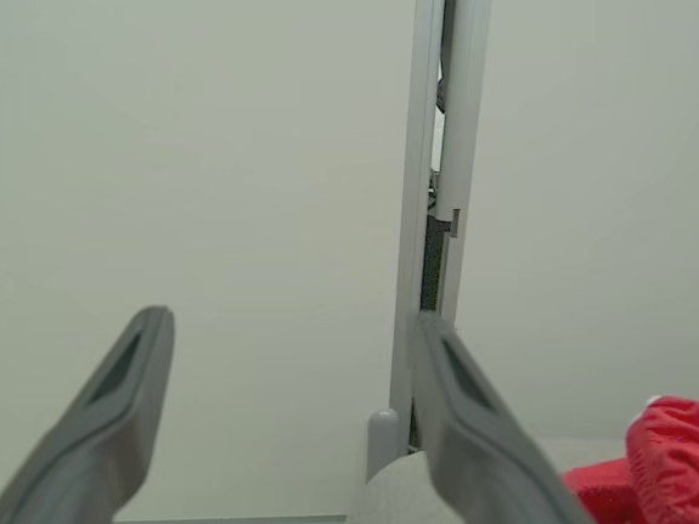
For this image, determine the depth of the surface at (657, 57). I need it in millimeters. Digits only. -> 695
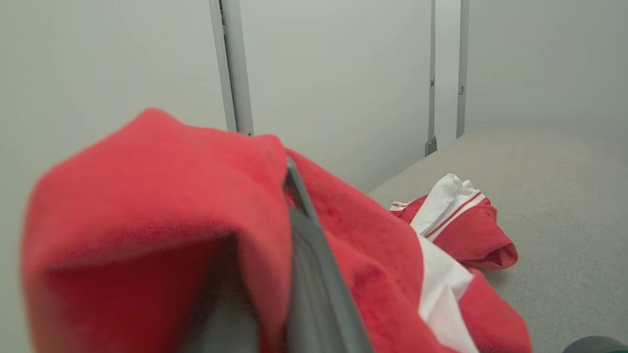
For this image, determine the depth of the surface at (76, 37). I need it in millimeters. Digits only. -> 483
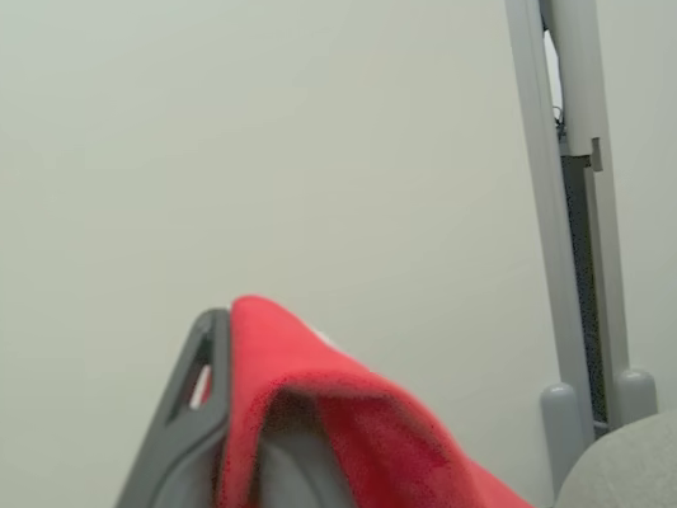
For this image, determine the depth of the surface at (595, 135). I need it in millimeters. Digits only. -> 670
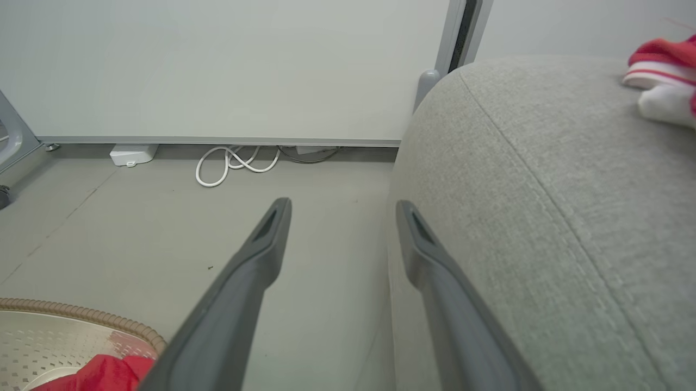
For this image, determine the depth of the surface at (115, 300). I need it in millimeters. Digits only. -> 417
